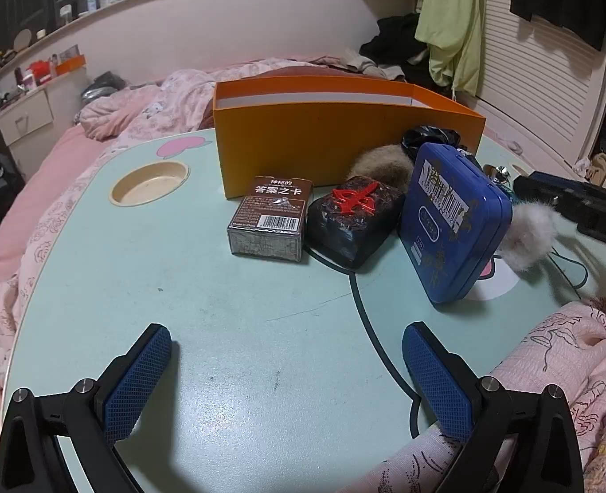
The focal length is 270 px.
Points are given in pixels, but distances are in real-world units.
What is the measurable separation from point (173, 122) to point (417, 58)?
44.25 inches

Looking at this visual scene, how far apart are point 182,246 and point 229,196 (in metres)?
0.05

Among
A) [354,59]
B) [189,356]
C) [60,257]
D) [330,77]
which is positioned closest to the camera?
[189,356]

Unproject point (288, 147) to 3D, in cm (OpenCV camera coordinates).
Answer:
(-0.9, -6.7, 17.5)

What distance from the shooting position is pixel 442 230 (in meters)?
0.12

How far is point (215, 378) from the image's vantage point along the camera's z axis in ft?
0.32

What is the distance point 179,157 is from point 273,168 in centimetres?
13.0

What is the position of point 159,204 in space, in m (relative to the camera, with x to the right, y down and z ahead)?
(-0.110, -0.032, 0.188)

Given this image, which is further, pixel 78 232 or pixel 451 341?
pixel 78 232

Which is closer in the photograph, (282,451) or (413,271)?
(282,451)

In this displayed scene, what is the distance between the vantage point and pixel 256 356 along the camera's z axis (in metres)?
0.11

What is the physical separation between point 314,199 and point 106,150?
551 mm

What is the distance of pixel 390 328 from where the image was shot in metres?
0.12

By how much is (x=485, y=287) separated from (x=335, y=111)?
146 mm

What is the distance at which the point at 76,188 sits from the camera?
12.32 inches

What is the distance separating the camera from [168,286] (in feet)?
0.43

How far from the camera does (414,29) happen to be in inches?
35.28

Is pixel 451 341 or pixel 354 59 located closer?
pixel 451 341

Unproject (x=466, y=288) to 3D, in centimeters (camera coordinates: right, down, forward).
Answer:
(8.1, 2.0, 11.7)

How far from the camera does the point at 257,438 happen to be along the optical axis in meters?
0.08

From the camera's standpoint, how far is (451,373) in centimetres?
7.1

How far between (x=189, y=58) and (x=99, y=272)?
1414mm

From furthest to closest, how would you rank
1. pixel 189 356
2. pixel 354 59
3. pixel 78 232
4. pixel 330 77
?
1. pixel 354 59
2. pixel 330 77
3. pixel 78 232
4. pixel 189 356
